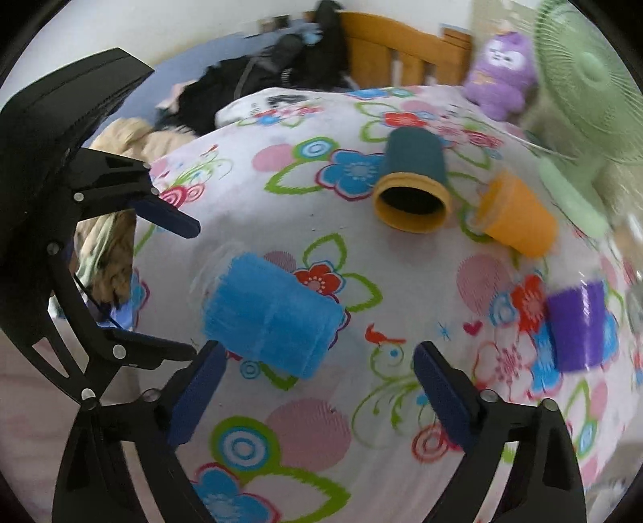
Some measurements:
Relative to the camera, is point (342, 155) farther off than the blue cup located at (273, 317)?
a. Yes
b. No
a
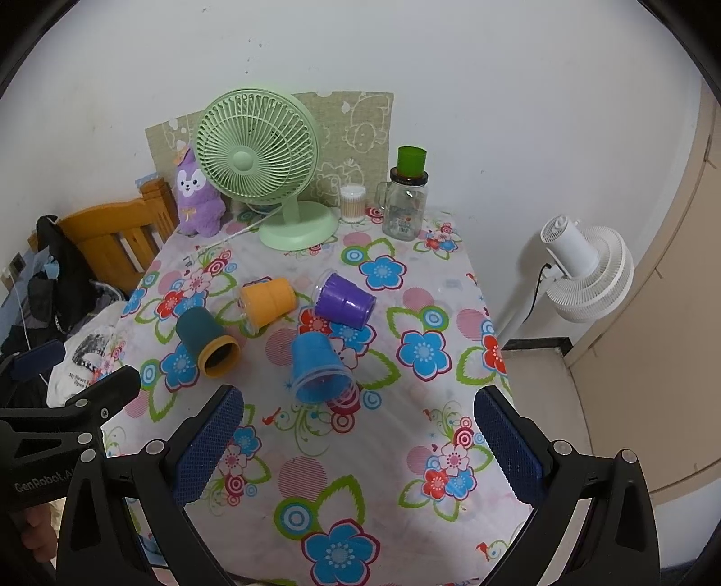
Relative to the camera, is the blue cup located at (319, 368) farther off than the purple cup located at (345, 301)?
a. No
b. Yes
a
